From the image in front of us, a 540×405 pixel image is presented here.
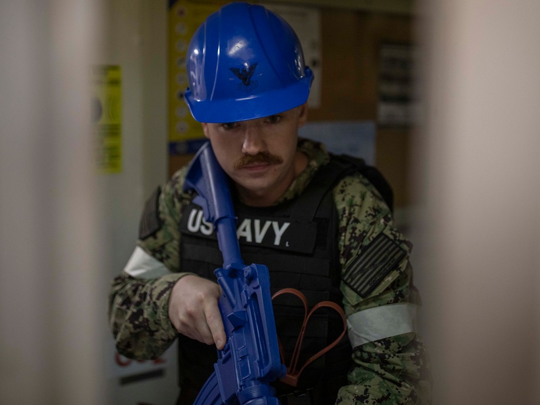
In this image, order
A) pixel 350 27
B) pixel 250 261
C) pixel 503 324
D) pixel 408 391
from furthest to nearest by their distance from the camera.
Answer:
pixel 350 27 → pixel 250 261 → pixel 408 391 → pixel 503 324

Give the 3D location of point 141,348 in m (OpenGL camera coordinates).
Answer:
(-0.31, -0.35, -1.29)

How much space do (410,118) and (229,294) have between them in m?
1.58

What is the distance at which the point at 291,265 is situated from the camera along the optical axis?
1157 mm

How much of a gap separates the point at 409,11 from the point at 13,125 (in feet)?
5.99

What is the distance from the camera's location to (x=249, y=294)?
92 centimetres

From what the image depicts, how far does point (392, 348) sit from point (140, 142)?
3.03ft

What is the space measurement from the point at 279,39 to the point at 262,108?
0.50ft

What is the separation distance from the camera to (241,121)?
105cm

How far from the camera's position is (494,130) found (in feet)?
1.79

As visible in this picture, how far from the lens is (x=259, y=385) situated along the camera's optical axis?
86cm

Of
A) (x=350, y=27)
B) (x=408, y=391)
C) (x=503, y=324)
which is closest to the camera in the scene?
(x=503, y=324)

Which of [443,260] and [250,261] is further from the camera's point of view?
[250,261]

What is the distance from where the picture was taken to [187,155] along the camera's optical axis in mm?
1678

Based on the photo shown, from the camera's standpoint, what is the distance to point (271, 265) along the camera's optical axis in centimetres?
118

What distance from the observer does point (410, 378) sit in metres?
1.03

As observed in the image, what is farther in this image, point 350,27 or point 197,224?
point 350,27

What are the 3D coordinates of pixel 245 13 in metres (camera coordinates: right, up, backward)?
(-0.05, 0.38, -1.09)

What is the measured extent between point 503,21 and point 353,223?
63cm

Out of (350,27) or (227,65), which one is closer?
(227,65)

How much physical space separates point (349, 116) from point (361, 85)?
0.14 m

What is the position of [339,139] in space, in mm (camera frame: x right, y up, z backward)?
(263, 238, -2046)

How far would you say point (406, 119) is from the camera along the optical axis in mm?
2298
